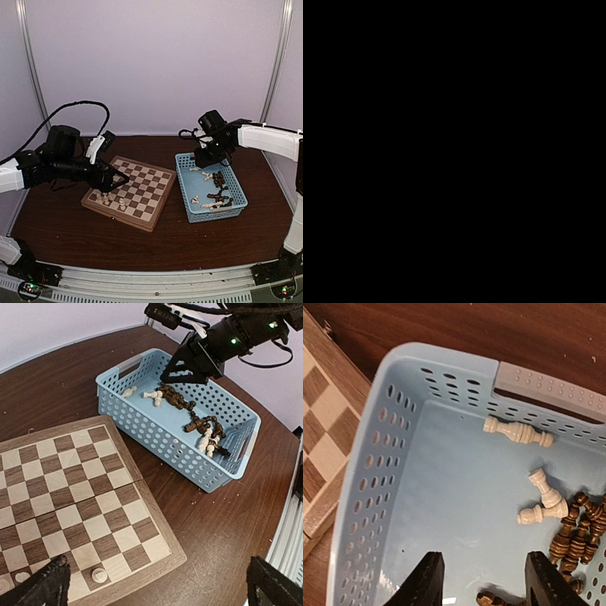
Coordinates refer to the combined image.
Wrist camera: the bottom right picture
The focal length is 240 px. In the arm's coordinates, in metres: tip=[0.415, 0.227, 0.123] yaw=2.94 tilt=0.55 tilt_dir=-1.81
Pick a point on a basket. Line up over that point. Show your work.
Basket: at (363, 480)
Spot straight below the gripper: (481, 516)
Error right in the picture ≈ -0.072 m
Error up in the picture ≈ 0.033 m
Picture right, in the arm's axes = (cos(yaw), sin(yaw)) = (cos(2.94), sin(2.94)) = (-0.980, 0.200)
Picture up, in the arm's axes = (-sin(yaw), cos(yaw)) = (-0.200, -0.980)
Move = error right * picture right + error up * picture up = -0.072 * (-0.980, 0.200) + 0.033 * (-0.200, -0.980) = (0.064, -0.047) m
Goal = tip + move = (0.415, 0.227) + (0.064, -0.047) = (0.479, 0.180) m
Distance to move = sqrt(0.064^2 + (-0.047)^2) = 0.079 m
Lined up before moving (within 0.02 m)? 0.079 >= 0.02, so no
